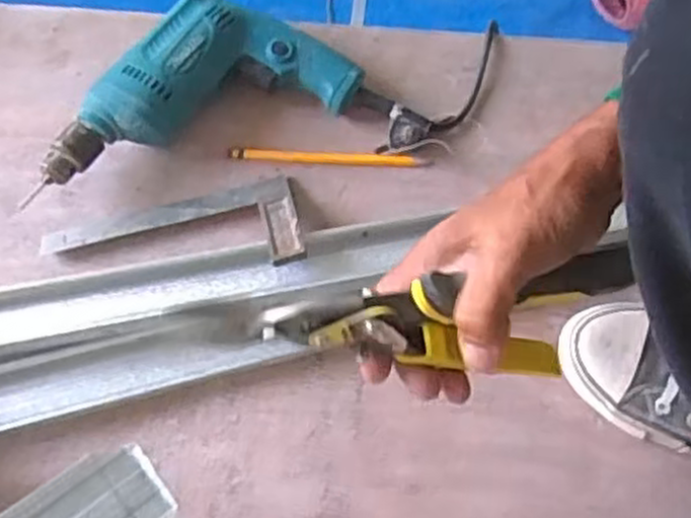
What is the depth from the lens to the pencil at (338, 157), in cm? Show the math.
Opposite edges: (228, 154), (424, 161)
Real size across the view ≈ 16.7 cm
Size in pixels = √((424 − 228)² + (161 − 154)²) = 196 px
Focal length ≈ 800 px
Distance from the camera = focal length × real size ÷ size in pixels = 800 × 16.7 ÷ 196 = 68.2 cm
